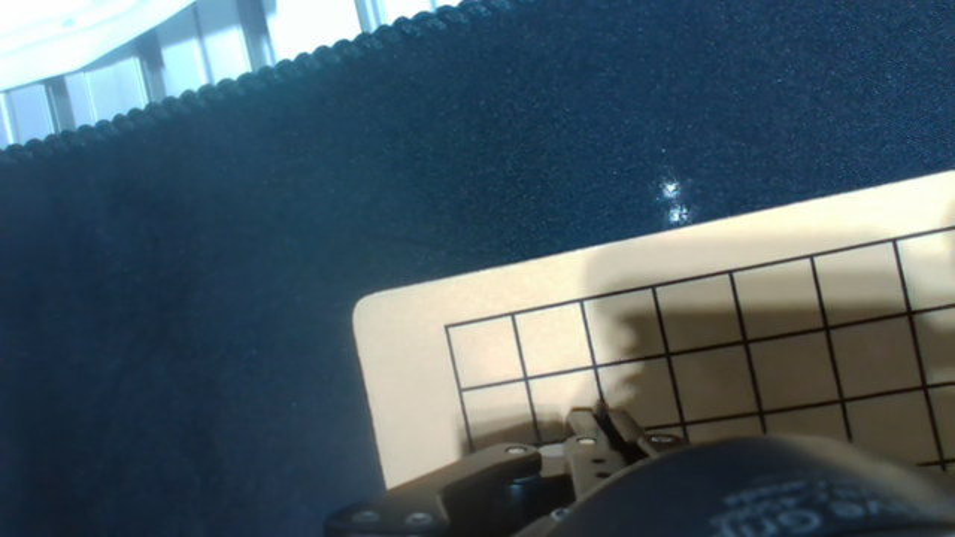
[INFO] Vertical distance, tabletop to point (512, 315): 0.0 centimetres.
